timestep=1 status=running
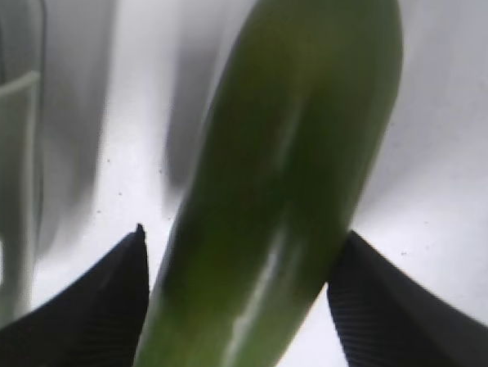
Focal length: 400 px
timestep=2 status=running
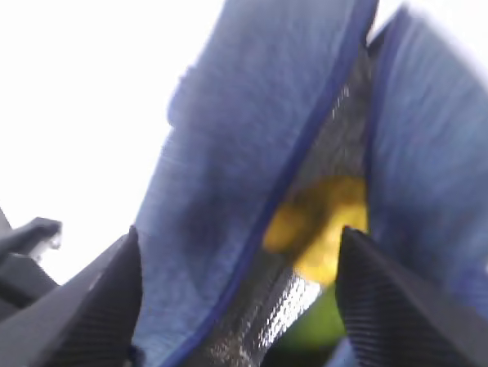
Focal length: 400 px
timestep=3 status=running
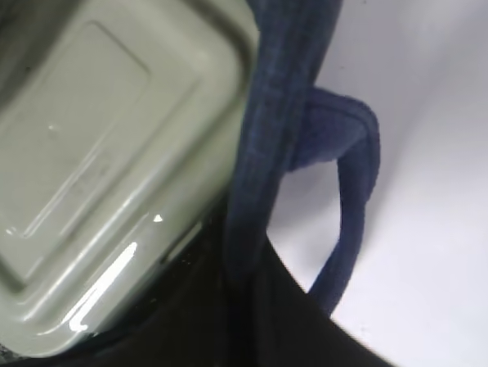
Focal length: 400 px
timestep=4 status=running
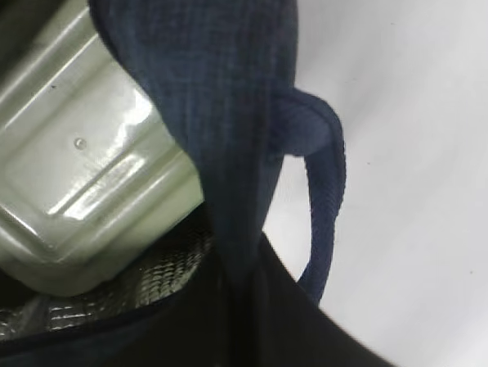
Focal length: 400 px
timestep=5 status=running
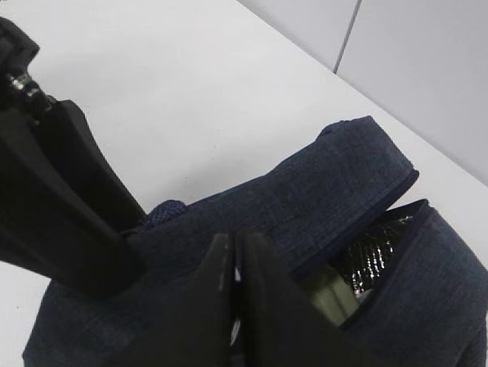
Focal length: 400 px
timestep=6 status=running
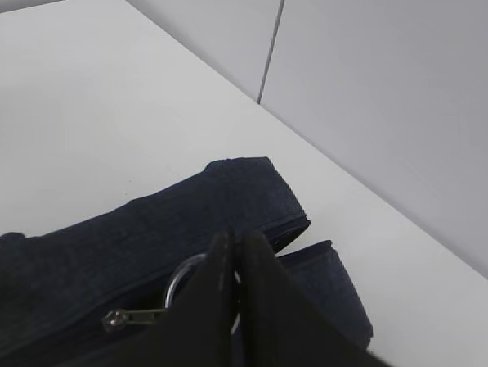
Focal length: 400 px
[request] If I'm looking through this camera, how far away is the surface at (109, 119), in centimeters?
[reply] 51.7 centimeters
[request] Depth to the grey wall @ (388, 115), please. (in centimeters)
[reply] 43.9 centimeters
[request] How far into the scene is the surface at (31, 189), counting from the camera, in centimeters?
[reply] 42.7 centimeters
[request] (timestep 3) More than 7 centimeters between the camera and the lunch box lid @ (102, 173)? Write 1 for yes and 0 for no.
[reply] 1
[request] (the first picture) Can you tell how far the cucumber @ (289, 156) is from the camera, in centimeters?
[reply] 9.5 centimeters
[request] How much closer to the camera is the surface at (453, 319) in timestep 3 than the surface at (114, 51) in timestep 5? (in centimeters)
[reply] 35.7 centimeters
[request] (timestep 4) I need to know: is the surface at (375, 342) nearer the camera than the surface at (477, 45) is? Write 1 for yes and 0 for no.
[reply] 0
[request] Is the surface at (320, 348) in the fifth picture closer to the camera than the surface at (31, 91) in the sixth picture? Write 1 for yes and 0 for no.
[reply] 1
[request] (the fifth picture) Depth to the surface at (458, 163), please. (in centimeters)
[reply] 48.7 centimeters
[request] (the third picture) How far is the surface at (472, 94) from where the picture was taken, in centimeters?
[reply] 18.8 centimeters
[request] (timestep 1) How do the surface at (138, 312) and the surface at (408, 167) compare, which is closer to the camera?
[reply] The surface at (138, 312)
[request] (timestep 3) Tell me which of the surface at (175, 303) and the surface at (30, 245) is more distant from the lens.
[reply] The surface at (30, 245)
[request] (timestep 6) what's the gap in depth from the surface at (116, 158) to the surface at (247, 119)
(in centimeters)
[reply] 8.2 centimeters
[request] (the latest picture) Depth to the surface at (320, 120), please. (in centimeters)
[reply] 51.4 centimeters
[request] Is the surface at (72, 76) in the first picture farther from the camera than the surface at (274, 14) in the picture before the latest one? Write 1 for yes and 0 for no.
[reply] 0
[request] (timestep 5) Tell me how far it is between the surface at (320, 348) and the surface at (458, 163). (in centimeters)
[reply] 49.1 centimeters
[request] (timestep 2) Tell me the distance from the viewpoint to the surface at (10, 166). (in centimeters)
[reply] 52.3 centimeters
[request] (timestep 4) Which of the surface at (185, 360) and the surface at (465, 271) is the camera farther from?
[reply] The surface at (465, 271)
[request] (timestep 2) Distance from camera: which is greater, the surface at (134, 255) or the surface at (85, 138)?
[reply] The surface at (85, 138)
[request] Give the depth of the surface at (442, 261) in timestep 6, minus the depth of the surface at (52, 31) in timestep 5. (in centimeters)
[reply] -14.2 centimeters
